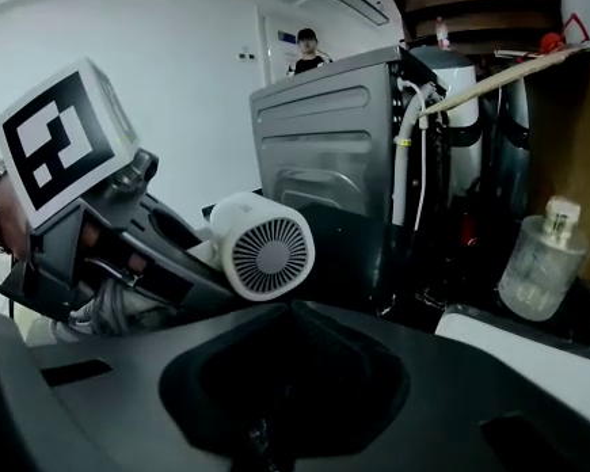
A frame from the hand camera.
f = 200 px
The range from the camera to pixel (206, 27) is 116.3 cm.
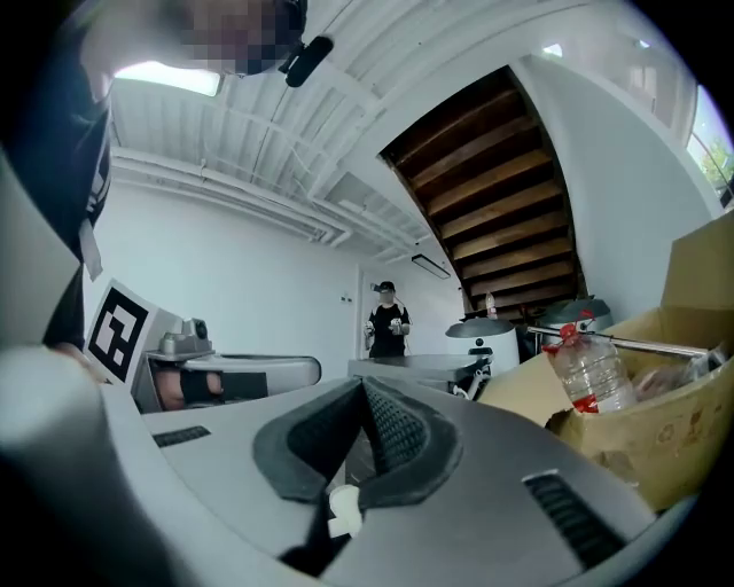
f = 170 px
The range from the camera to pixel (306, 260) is 212.2 cm.
